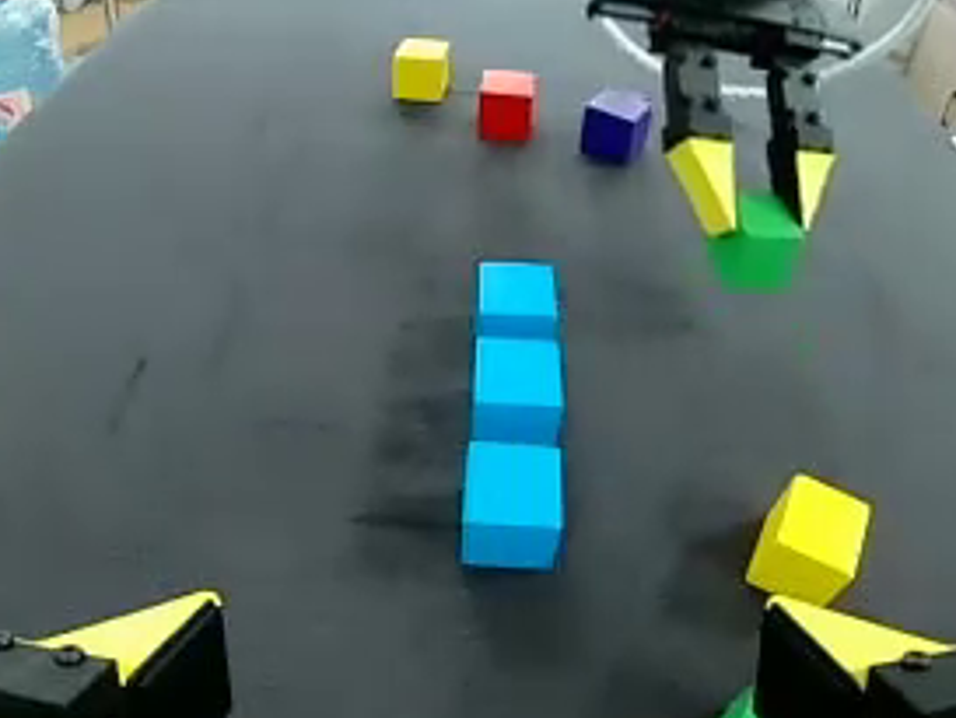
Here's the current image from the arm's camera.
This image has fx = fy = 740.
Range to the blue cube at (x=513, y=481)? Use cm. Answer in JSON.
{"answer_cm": 22.6}
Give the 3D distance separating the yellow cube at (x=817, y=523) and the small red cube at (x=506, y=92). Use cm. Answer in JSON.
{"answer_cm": 28.5}
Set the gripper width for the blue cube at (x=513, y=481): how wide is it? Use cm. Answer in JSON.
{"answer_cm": 3.0}
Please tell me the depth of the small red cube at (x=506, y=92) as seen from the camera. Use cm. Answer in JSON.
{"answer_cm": 39.9}
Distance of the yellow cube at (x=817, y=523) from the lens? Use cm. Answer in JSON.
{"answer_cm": 22.0}
